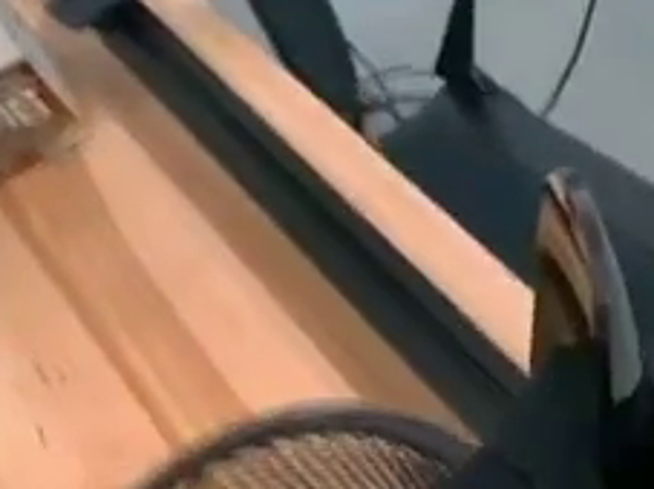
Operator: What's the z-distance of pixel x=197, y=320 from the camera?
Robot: ~31.7 cm
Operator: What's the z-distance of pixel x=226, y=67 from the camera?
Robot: ~36.3 cm
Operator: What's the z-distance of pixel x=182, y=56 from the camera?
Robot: ~37.3 cm
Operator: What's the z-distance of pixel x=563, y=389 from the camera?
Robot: ~8.6 cm
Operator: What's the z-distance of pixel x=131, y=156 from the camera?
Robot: ~37.1 cm
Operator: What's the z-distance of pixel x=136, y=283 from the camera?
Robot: ~33.6 cm
